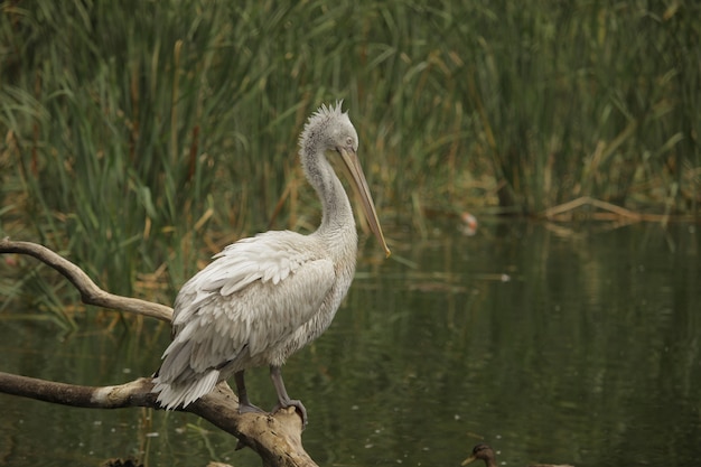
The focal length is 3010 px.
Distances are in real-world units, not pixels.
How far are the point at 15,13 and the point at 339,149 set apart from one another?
23.4ft

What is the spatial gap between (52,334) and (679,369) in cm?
346

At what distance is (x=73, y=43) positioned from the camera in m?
16.6

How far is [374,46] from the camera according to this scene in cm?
2244

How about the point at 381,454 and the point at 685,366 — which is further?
the point at 685,366

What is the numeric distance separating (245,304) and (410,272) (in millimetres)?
9726

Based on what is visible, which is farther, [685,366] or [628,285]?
[628,285]

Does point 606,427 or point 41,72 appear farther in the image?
point 41,72

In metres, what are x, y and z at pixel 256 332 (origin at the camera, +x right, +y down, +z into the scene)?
(-0.33, 0.35, 10.55)

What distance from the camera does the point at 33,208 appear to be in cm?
1611

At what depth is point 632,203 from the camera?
1051 inches

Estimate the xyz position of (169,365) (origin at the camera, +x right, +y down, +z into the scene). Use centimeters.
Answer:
(-60, 44, 990)

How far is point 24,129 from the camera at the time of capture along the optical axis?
19.5 m

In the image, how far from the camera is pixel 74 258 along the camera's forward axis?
15664 mm

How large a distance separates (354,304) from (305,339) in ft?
24.7

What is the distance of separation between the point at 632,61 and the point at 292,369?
9.26 meters

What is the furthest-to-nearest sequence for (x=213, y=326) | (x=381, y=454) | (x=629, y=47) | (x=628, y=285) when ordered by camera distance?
(x=629, y=47), (x=628, y=285), (x=381, y=454), (x=213, y=326)

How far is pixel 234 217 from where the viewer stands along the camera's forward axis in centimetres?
1945

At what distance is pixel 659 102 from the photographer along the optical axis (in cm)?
2519

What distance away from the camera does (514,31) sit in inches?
924

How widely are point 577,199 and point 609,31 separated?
1.43 meters

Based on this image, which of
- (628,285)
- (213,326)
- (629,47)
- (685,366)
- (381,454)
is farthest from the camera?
(629,47)

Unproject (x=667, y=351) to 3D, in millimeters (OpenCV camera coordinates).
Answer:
(1721, 637, 16297)
